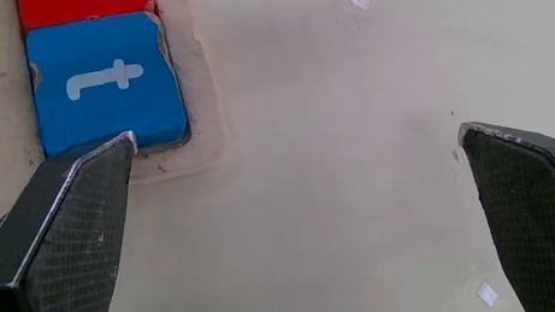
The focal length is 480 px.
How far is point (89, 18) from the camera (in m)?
0.11
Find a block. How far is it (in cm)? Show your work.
Location: (102, 72)
Edges: (35, 97), (174, 75)
Apparent span = √((174 − 35)² + (97 − 75)²) = 141 px
Actual span ≈ 3.1 cm
Distance from the camera = focal length × actual span / apparent span = 480 × 3.1 / 141 = 10.6 cm
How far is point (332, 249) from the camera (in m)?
0.11
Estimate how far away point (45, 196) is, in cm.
6.8
